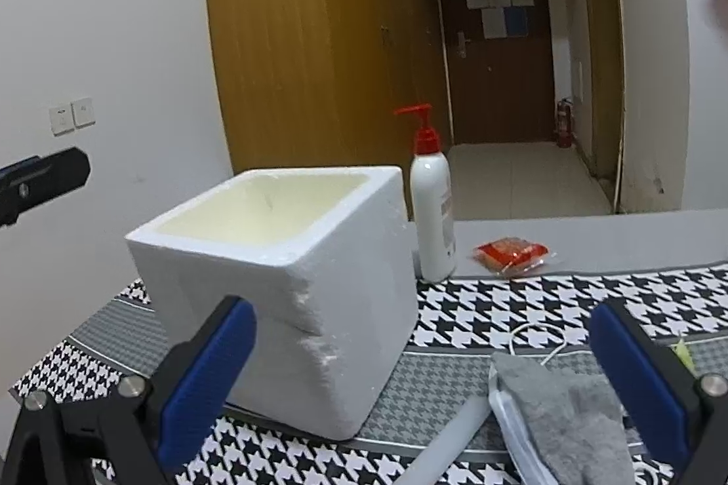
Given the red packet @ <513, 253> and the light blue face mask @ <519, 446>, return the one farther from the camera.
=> the red packet
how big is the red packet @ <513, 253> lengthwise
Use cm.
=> 8.9 cm
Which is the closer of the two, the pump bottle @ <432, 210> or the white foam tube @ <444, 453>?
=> the white foam tube
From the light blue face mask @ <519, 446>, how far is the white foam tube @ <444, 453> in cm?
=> 5.6 cm
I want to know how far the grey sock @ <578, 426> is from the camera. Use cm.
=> 21.5 cm
